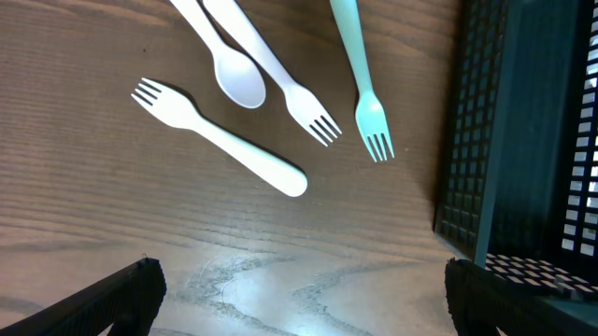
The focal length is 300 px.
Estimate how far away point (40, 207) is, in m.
0.237
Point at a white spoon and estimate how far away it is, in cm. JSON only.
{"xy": [239, 78], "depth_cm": 24.8}
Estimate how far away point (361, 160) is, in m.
0.262
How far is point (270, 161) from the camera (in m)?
0.253
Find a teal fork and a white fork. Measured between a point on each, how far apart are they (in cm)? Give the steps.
Teal fork: pixel (370, 117), depth ≈ 25.7 cm
White fork: pixel (164, 103), depth ≈ 24.4 cm
Difference across the image ≈ 16.9 cm
Depth difference = 25.7 − 24.4 = 1.3 cm
Straight-line distance = √(difference across the image² + depth difference²) = √(16.9² + 1.3²) = 16.9 cm
